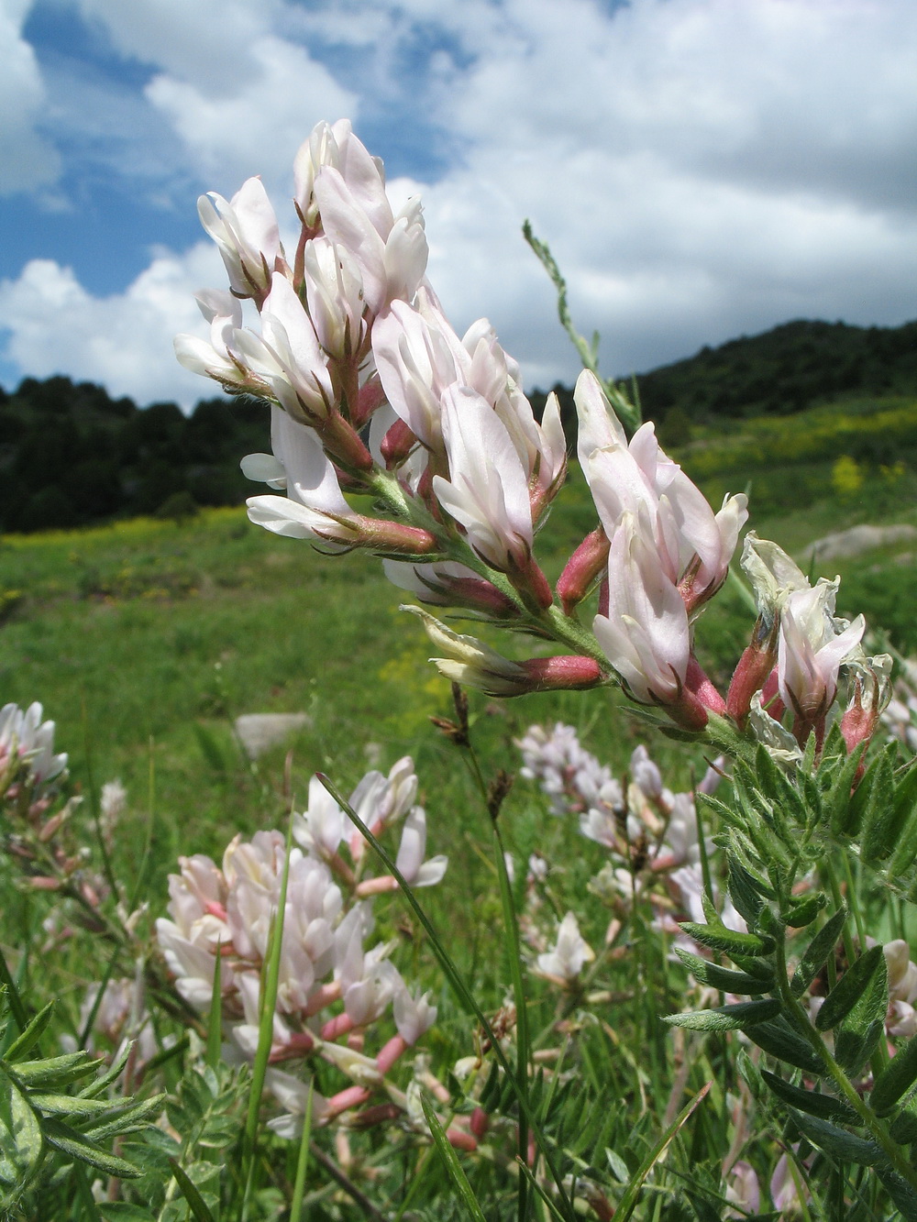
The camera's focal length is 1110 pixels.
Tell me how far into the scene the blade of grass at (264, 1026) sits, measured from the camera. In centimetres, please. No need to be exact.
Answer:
18 centimetres.
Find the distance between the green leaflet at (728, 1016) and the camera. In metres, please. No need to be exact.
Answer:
0.12 metres.
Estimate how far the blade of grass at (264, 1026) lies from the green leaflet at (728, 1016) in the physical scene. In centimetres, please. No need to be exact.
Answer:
8 centimetres.
